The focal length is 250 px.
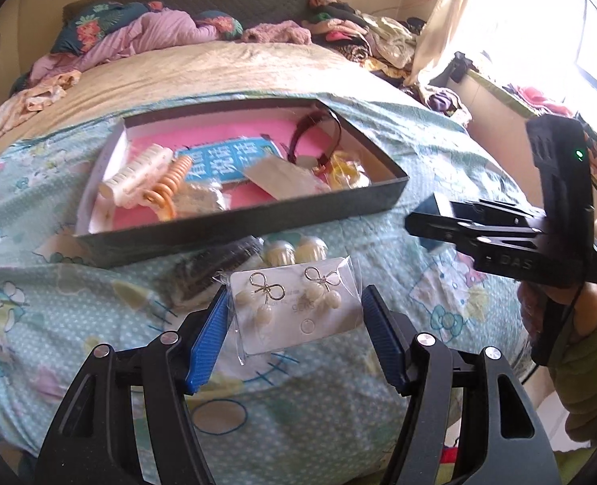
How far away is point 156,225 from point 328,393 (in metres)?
0.159

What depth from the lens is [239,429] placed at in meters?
0.118

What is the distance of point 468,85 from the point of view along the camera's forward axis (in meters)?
1.254

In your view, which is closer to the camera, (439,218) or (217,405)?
(217,405)

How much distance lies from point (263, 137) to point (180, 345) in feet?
0.949

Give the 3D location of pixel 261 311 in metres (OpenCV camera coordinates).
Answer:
(-0.016, 0.031, 0.106)

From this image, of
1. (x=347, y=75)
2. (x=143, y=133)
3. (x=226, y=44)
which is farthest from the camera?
(x=226, y=44)

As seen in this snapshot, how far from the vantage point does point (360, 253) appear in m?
0.216

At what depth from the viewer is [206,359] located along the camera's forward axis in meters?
0.079

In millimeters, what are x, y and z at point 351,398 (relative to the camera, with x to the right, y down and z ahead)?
(36, 106, 141)

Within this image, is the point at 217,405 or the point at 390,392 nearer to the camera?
the point at 217,405

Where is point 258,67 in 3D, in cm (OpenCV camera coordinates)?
(-12.1, -52.2, 59.6)

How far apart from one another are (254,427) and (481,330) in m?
0.214

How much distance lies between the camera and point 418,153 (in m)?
0.340

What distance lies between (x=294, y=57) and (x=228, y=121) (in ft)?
2.476

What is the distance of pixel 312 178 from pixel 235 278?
14.2 cm

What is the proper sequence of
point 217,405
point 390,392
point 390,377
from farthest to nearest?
1. point 390,392
2. point 217,405
3. point 390,377

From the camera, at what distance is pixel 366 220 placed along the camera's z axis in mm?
239

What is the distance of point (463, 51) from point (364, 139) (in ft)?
6.562

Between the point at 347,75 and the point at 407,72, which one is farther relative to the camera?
the point at 407,72

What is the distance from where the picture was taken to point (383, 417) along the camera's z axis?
13.6cm

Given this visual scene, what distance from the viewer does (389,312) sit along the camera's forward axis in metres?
0.092

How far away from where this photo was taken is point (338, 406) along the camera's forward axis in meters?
0.137
